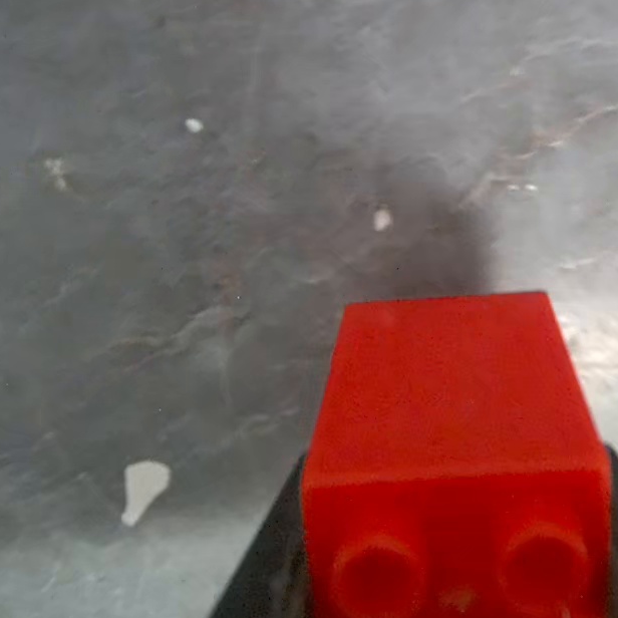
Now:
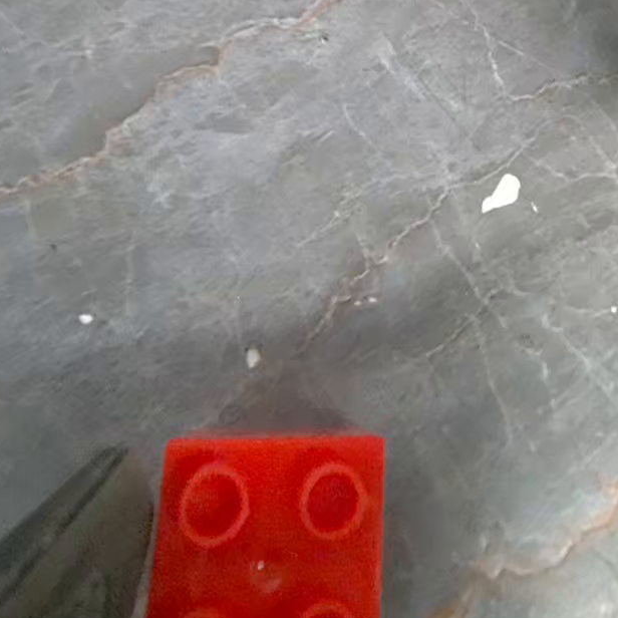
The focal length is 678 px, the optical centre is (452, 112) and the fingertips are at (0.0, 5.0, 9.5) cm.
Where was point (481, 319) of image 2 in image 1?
out of view
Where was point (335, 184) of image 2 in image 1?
[522, 30]
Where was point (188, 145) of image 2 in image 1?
out of view
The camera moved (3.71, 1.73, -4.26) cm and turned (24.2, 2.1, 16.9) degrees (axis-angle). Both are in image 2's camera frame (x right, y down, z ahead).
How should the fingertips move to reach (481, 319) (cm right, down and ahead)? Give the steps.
Match in image 1: out of view, so can't triangulate
Depth ≈ 15.1 cm
Right of the camera ≈ 0.6 cm
Down from the camera ≈ 4.3 cm
Offset = (right, down, depth) - fingertips = (0.6, 4.3, 15.1) - (0.0, 5.0, 9.5) = (0.6, -0.7, 5.6) cm
Between the fingers? no
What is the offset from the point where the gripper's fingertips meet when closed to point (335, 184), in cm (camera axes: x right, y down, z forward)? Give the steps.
Match in image 1: (522, 30)
Lens distortion: small
With the camera's turn undone = (522, 30) rotated by (-24.2, -2.1, -16.9) degrees = (515, 305)
Shift in x = 515 - 335 = 180 px
Pixels from centre = 515 - 452 = 63 px
Depth = (focal length * move right - pixels from centre * move ahead) / shift = (678 * 3.71 - 63 * (-4.26)) / 180 = (2515.38 - (-268.38)) / 180 = 2783.76 / 180 = 15.5 cm
Right of the camera = (x - centre x) * depth / focal length = (335 - 452) * 15.5 / 678 = -2.7 cm
Down from the camera = (y - centre y) * depth / focal length = (184 - 112) * 15.5 / 678 = 1.6 cm
Offset = (right, down, depth) - fingertips = (-2.7, 1.6, 15.5) - (0.0, 5.0, 9.5) = (-2.7, -3.4, 6.0) cm
Between the fingers? no
